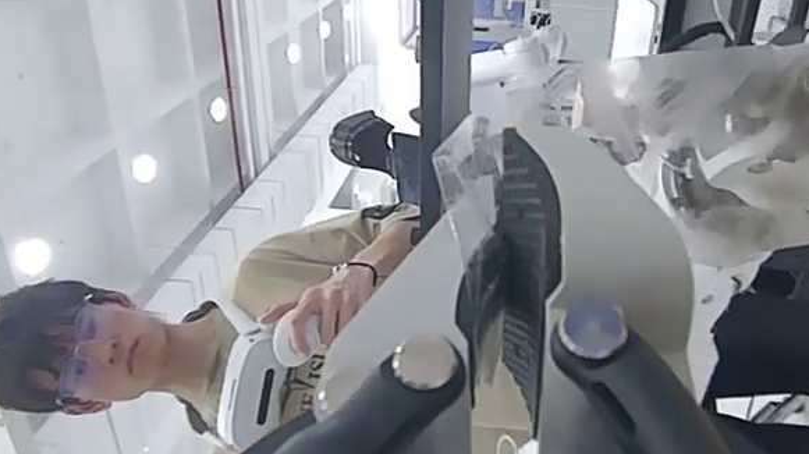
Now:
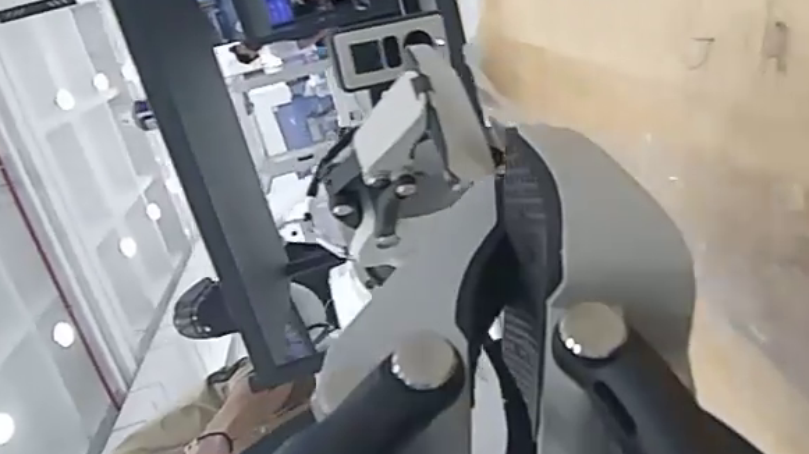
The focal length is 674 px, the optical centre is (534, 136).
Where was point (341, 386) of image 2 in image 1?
on the gripper
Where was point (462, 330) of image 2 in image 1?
on the gripper
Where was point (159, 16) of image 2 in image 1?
out of view
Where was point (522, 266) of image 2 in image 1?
on the gripper
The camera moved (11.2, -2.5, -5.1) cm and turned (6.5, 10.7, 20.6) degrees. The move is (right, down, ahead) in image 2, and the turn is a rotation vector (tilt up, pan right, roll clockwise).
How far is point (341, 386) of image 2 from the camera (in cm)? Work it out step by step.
Match in image 1: it moves with the camera, so can't triangulate
Estimated depth ≈ 8.4 cm
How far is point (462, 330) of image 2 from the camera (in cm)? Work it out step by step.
Match in image 1: it moves with the camera, so can't triangulate
Estimated depth ≈ 9.2 cm
